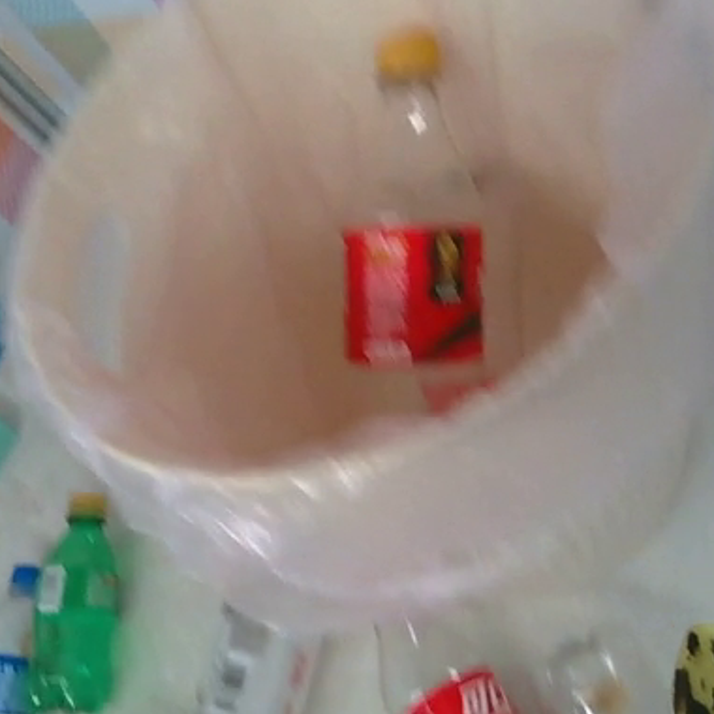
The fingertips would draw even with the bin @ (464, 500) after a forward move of 5 in.
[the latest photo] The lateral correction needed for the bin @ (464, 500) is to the right.
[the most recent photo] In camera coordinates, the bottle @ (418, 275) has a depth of 14 in.
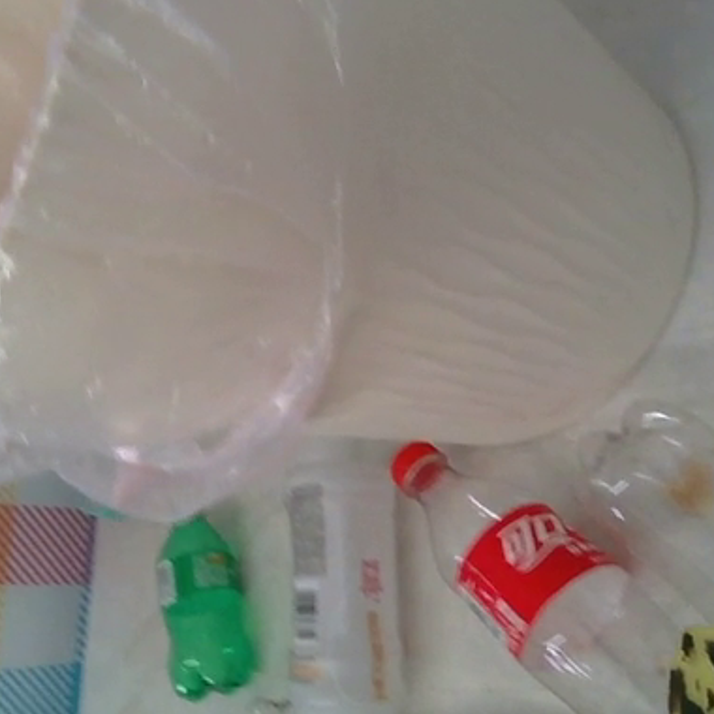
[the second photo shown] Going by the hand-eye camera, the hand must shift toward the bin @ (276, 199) up.
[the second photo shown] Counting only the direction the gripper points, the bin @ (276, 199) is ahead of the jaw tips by 5 in.
